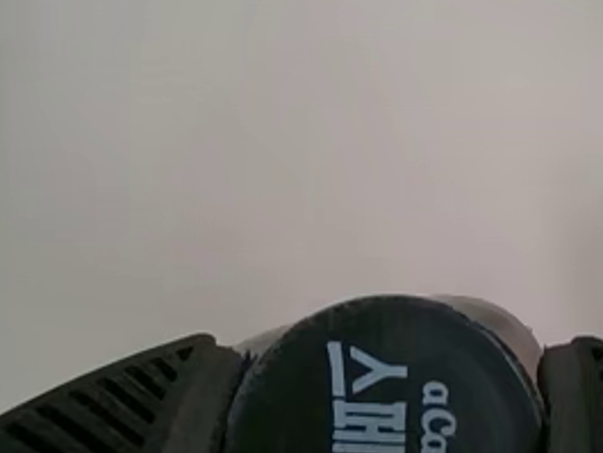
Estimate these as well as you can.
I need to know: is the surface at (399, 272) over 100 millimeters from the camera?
Yes
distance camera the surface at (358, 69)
About 354 millimeters
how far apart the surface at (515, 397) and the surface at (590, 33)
About 274 millimeters
